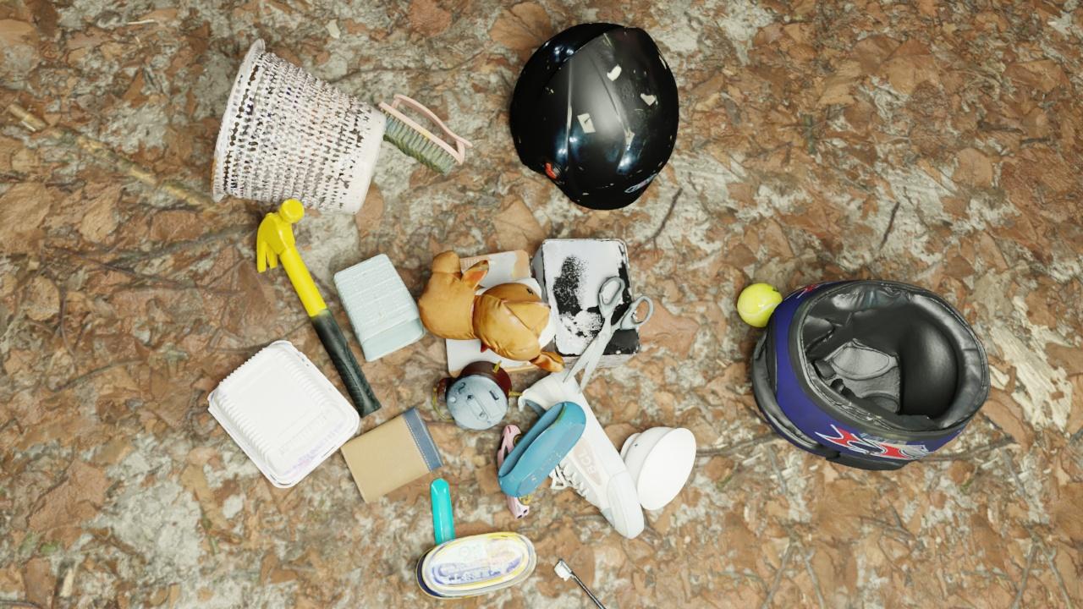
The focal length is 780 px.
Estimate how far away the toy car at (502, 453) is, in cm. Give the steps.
Edges: (506, 425), (517, 518)
Real span parallel to the image plane ≈ 12.4 cm
Span in pixels = √((517 − 506)² + (518 − 425)²) = 94 px
Distance = focal length × real span / span in pixels = 780 × 12.4 / 94 = 102.9 cm
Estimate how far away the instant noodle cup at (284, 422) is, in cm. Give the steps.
Edges: (242, 364), (325, 459)
Real span parallel to the image plane ≈ 16.3 cm
Span in pixels = √((325 − 242)² + (459 − 364)²) = 126 px
Distance = focal length × real span / span in pixels = 780 × 16.3 / 126 = 100.9 cm
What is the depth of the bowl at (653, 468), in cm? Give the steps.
Edges: (656, 426), (656, 509)
Real span parallel to the image plane ≈ 11.2 cm
Span in pixels = 509 − 426 = 83 px
Distance = focal length × real span / span in pixels = 780 × 11.2 / 83 = 105.3 cm
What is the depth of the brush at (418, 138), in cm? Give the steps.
Edges: (380, 102), (460, 165)
Real span parallel to the image plane ≈ 15.2 cm
Span in pixels = √((460 − 380)² + (165 − 102)²) = 102 px
Distance = focal length × real span / span in pixels = 780 × 15.2 / 102 = 116.2 cm
